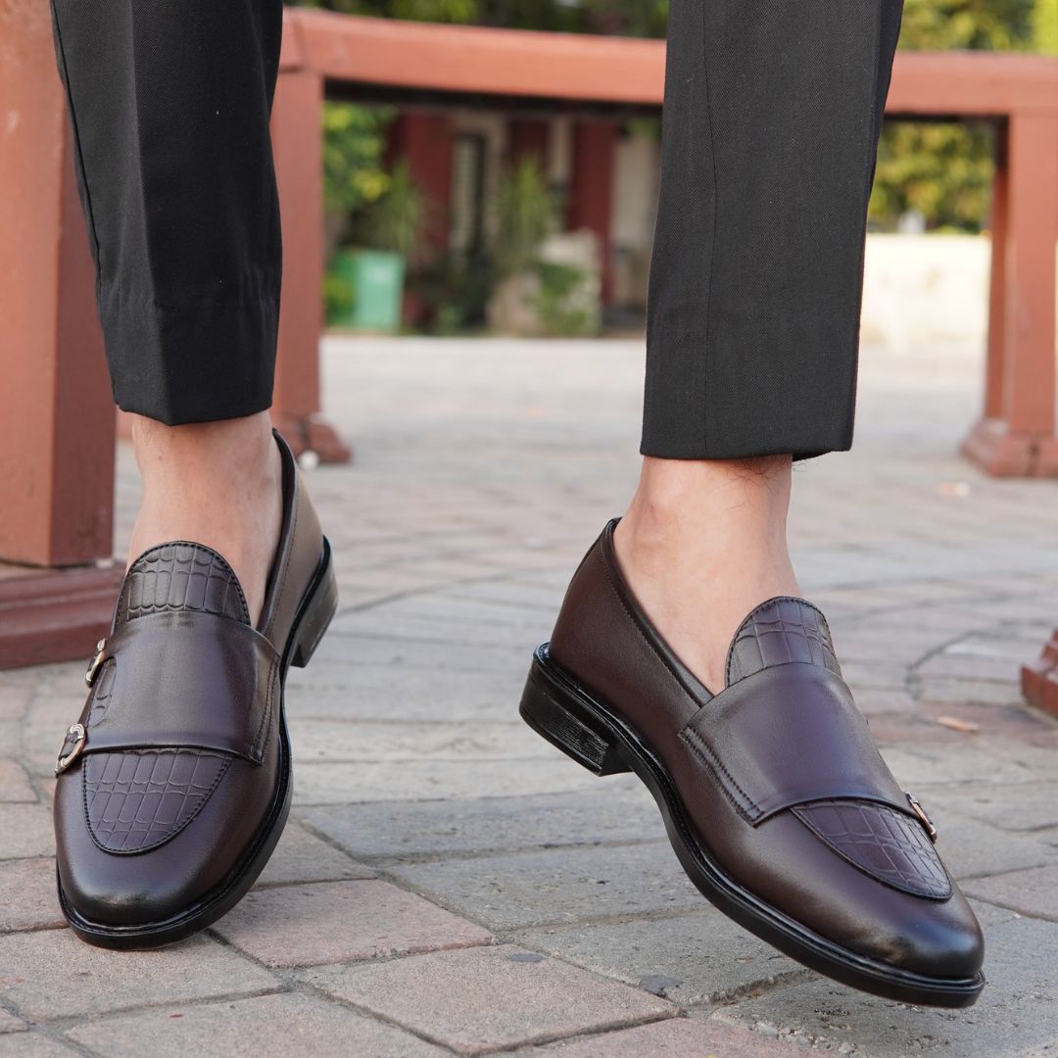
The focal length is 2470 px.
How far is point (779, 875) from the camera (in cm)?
108.3
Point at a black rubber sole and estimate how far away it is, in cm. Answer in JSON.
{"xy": [730, 897], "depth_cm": 109.8}
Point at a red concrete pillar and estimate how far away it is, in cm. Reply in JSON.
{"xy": [301, 264], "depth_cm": 319.1}
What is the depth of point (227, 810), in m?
1.136
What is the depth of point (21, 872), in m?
1.206
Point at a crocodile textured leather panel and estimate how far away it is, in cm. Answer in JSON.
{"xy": [158, 776], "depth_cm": 114.1}
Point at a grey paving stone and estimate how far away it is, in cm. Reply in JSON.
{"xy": [492, 823], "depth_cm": 133.7}
